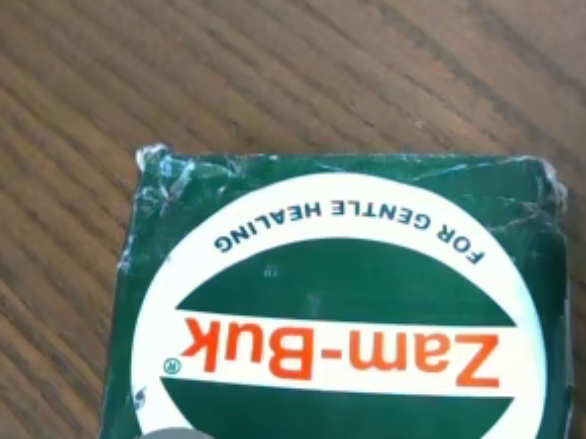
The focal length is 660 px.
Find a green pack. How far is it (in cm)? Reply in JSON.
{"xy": [342, 320], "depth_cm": 8.3}
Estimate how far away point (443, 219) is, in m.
0.087
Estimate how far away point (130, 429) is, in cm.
8.1
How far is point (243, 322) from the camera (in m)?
0.084
